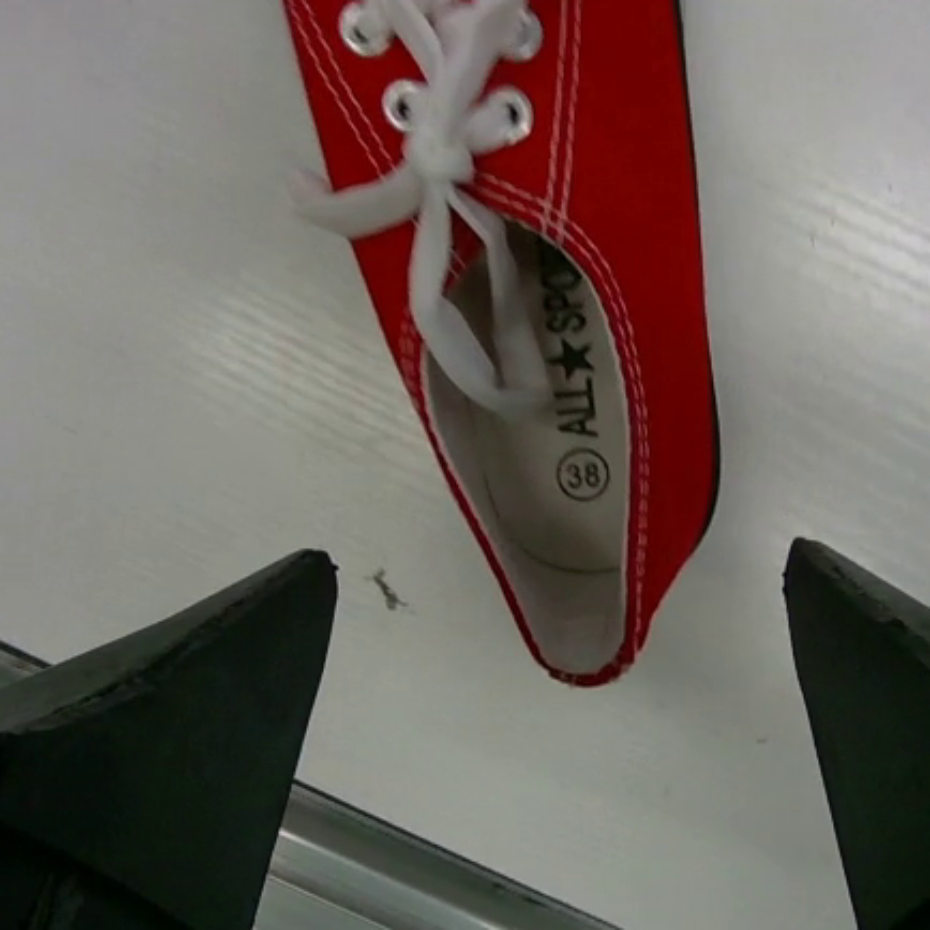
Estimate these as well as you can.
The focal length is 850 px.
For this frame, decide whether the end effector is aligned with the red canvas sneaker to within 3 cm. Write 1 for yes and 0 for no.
0
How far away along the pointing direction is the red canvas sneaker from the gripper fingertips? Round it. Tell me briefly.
The red canvas sneaker is 8 cm ahead.
